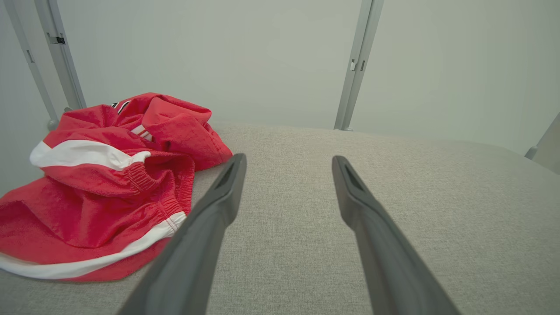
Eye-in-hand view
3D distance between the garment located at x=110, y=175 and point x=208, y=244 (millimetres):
193
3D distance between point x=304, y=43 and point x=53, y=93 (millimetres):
821
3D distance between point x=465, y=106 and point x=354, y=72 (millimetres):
472
